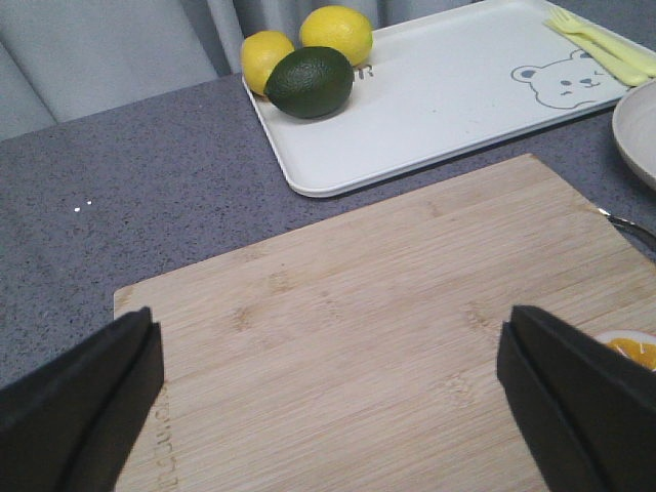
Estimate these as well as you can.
the plate @ (633, 117) left-right relation to gripper: right
the plate @ (633, 117) distance along gripper axis: 325 mm
the wooden cutting board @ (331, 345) side-to-side offset from the gripper axis: 4 mm to the right
distance camera to the wooden cutting board: 294 mm
